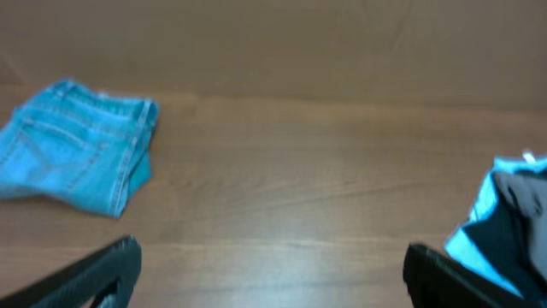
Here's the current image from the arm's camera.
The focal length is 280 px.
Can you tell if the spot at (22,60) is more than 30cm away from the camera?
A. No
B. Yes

B

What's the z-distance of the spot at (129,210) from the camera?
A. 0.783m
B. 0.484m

B

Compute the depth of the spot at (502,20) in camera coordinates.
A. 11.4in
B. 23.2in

B

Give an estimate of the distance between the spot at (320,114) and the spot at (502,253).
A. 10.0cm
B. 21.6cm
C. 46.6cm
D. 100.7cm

C

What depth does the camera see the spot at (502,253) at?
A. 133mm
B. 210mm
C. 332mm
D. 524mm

D

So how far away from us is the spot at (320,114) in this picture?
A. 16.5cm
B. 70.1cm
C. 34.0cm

B

